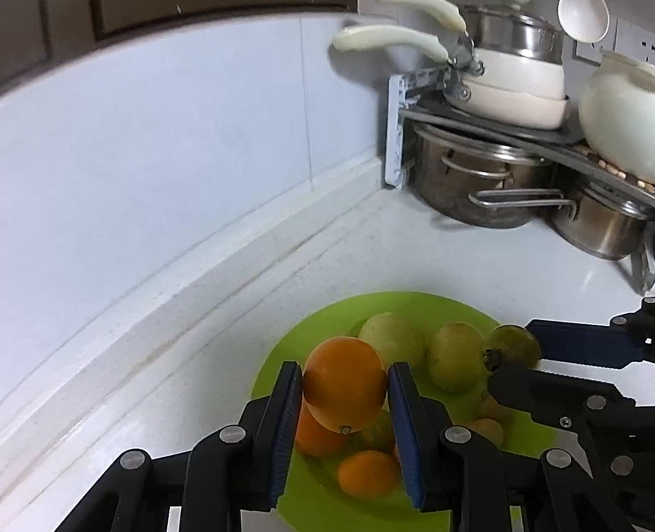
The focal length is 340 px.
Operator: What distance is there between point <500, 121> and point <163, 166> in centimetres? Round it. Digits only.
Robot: 36
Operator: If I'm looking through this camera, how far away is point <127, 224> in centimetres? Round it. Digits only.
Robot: 23
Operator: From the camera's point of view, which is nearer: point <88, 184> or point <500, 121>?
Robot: point <88, 184>
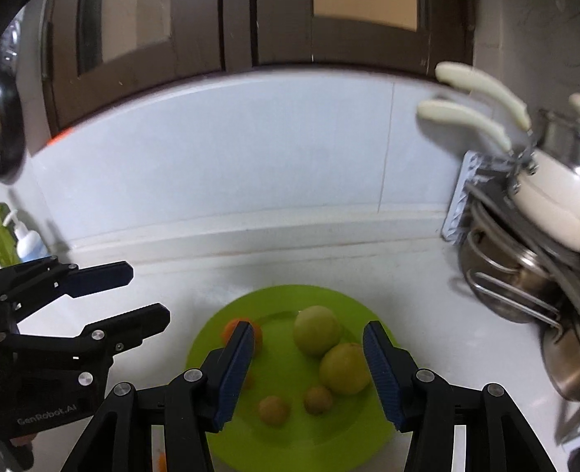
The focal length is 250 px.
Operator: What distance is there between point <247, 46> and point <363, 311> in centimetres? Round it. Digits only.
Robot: 38
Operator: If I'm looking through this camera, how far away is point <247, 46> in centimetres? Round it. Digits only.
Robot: 28
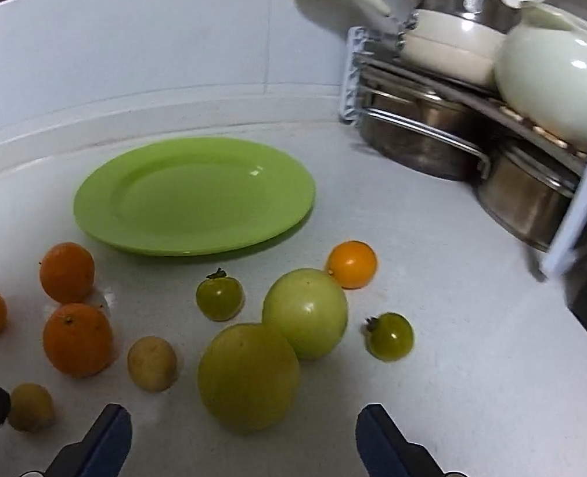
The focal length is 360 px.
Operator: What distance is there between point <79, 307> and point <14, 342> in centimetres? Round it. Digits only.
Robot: 7
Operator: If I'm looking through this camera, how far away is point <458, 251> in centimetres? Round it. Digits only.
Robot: 32
